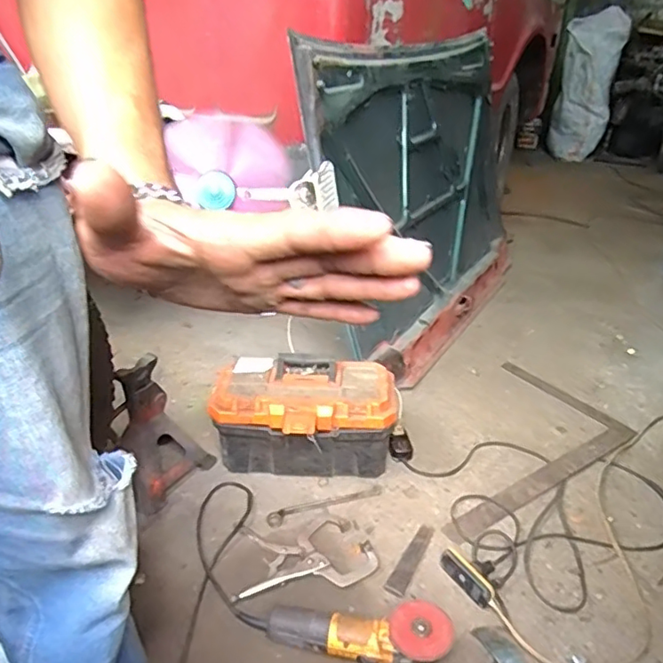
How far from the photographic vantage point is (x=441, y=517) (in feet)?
3.87

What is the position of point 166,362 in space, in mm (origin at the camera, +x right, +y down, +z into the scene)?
(-497, 92, 1724)

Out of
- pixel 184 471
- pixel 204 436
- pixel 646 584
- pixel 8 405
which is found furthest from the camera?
pixel 204 436

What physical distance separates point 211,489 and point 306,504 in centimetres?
21.2

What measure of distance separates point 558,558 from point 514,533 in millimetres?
90

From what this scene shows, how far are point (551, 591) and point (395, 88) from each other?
129.8 centimetres

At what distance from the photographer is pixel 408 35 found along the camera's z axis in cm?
166.9

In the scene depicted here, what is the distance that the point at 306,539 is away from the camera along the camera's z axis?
3.648ft

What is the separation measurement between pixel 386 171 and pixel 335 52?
1.110ft

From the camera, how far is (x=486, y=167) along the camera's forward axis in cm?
222.7

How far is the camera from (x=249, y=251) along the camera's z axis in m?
0.27

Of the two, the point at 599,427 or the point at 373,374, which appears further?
the point at 599,427

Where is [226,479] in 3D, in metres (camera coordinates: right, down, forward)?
(-0.234, 0.329, 1.269)

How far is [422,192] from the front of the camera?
177.4 centimetres

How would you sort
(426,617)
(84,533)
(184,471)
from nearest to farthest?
(84,533)
(426,617)
(184,471)

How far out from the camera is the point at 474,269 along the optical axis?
6.755ft

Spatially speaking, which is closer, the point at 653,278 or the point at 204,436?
the point at 204,436

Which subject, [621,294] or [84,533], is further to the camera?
[621,294]

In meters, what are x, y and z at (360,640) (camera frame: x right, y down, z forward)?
(0.045, 0.477, 0.883)

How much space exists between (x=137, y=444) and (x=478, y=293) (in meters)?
1.38

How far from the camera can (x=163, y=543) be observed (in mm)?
1124

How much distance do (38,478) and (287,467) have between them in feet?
2.77

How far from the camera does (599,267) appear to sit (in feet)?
7.87
